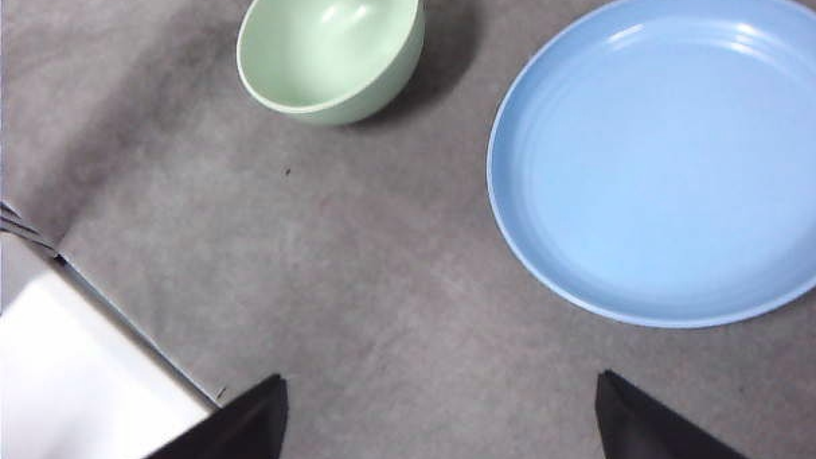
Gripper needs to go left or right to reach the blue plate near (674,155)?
Looks like right.
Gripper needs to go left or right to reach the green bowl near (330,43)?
Looks like left.
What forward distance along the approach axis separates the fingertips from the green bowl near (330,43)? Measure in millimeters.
Approximately 388 millimeters.
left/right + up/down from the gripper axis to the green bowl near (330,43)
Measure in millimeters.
You'd move 85 millimeters to the left and 49 millimeters up.
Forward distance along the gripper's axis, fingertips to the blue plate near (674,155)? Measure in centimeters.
23.8 centimeters.
